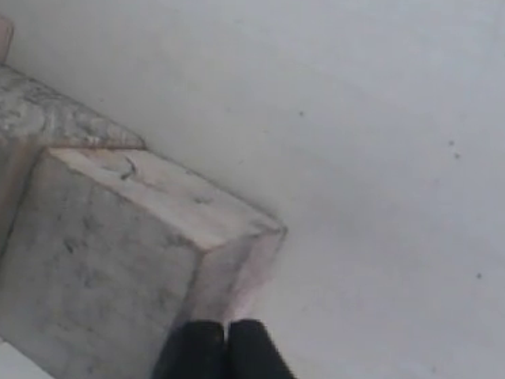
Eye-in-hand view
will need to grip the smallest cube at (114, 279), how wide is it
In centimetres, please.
3.9 centimetres.
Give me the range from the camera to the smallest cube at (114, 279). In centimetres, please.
11.9 centimetres.
